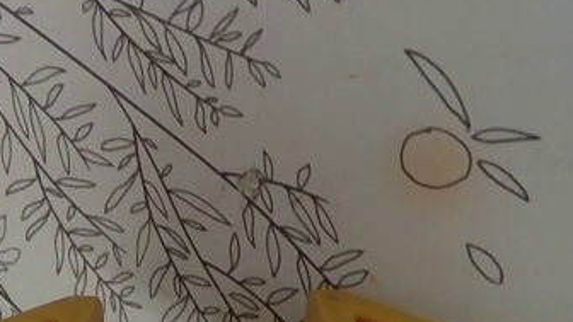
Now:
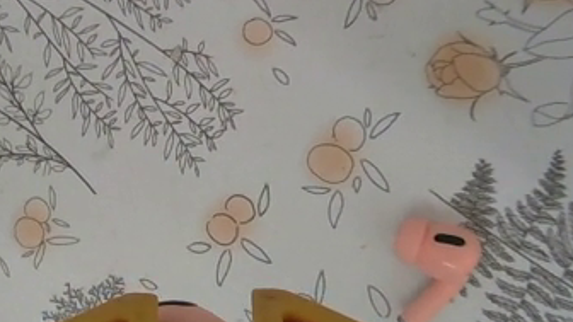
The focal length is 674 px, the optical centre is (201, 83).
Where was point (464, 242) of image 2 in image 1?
out of view
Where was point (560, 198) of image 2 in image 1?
out of view
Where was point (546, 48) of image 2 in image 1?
out of view
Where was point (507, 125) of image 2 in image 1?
out of view
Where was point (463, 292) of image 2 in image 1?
out of view
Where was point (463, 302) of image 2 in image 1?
out of view
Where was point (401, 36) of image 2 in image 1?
out of view
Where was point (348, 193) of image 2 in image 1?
out of view
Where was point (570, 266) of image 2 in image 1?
out of view
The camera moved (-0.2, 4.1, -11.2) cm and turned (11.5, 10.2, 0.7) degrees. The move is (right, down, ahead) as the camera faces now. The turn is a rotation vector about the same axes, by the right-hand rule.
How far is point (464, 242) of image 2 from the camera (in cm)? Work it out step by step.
In image 1: out of view, so can't triangulate
Depth: about 17.2 cm
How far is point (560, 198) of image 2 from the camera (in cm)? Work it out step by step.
In image 1: out of view, so can't triangulate
Depth: about 18.0 cm
